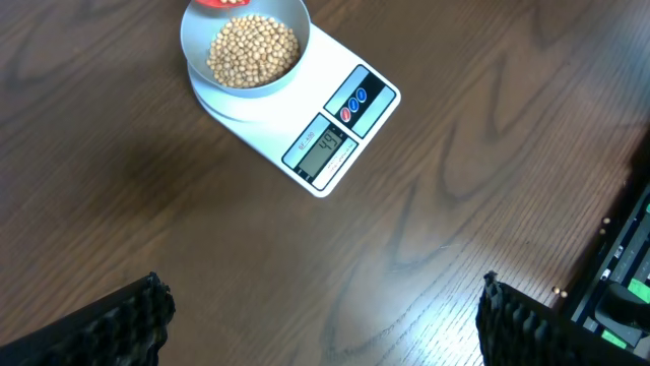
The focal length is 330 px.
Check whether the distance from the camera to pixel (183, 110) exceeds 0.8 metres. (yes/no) no
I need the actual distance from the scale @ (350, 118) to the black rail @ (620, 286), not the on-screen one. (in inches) It comes to 13.2 inches.
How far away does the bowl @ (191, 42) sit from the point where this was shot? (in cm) Roughly 30.9 centimetres from the viewpoint.
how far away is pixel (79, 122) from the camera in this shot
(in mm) Depth: 370 millimetres.
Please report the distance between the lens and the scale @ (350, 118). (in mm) 362 millimetres or so.
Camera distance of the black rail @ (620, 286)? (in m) It's 0.344 metres away.
